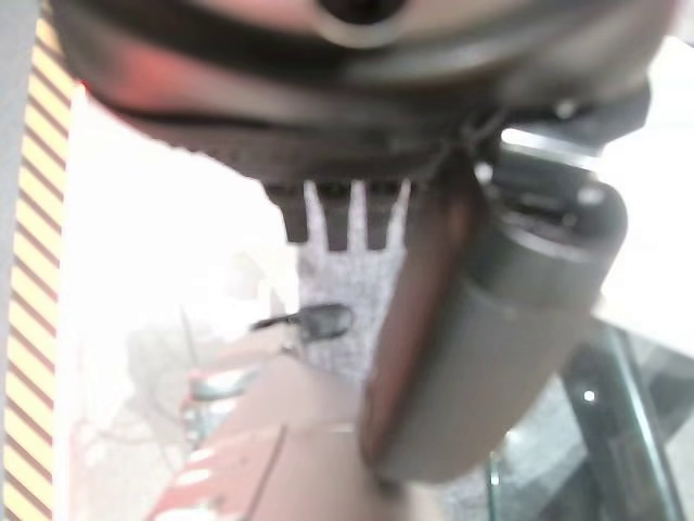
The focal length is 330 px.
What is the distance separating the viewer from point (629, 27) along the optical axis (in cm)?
3.8

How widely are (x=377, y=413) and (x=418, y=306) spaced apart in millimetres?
33

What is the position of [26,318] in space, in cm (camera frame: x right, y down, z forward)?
(-60.2, 7.7, 58.4)

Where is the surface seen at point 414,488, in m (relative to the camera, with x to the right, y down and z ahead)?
(0.016, 0.065, 0.100)

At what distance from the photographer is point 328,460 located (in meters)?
0.12

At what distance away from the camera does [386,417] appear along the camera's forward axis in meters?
0.07

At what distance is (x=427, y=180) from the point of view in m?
0.07

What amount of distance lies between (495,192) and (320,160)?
36mm

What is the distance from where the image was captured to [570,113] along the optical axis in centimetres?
4.9

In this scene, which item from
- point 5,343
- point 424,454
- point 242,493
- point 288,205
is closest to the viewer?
point 424,454

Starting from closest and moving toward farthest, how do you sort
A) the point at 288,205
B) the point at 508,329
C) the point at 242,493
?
1. the point at 508,329
2. the point at 242,493
3. the point at 288,205

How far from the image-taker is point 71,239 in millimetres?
601

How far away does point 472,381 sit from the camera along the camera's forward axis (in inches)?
2.41

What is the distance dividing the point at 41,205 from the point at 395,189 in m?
0.78

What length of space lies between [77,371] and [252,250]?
37.1 cm

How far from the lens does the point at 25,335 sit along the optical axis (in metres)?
0.58

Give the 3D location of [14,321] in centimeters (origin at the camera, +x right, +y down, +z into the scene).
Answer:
(-62.1, 8.2, 57.9)

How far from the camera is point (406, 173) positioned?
0.07m

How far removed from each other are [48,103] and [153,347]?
49.8cm

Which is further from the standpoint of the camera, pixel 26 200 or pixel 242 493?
pixel 26 200

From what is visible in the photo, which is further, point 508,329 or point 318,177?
point 318,177

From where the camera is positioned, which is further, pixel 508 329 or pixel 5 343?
pixel 5 343
